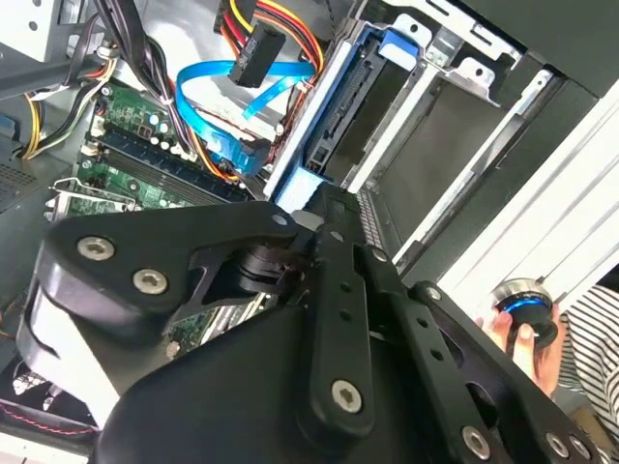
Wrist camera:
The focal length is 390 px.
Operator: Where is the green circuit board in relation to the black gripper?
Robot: The green circuit board is behind the gripper, partly hidden by it.
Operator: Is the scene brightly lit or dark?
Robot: The scene is brightly lit, with a strong glare on the metal near the top.
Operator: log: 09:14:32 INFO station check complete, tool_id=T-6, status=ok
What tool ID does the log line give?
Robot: T-6
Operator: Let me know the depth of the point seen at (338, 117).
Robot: approx. 0.187 metres
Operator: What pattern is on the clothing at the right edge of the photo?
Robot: Black and white stripes
